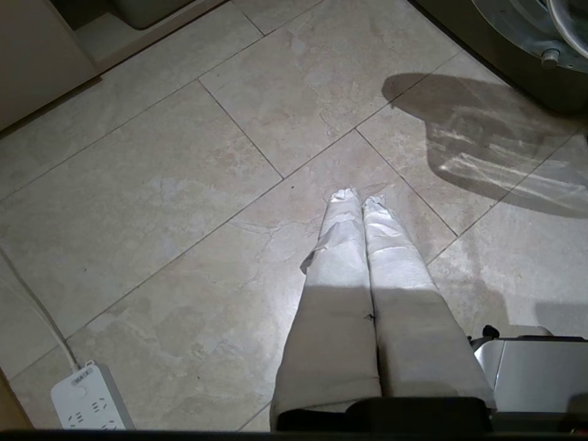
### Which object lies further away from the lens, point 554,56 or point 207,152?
point 207,152

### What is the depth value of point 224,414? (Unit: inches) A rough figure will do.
roughly 31 inches

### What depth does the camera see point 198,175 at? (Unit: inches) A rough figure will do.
roughly 37 inches

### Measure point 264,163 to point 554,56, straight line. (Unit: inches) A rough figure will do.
roughly 24 inches

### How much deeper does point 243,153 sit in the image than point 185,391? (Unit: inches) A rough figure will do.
roughly 6 inches

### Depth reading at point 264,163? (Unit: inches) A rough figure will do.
roughly 37 inches

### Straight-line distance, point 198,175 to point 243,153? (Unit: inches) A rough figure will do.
roughly 5 inches

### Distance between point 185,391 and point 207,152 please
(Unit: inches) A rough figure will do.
roughly 21 inches

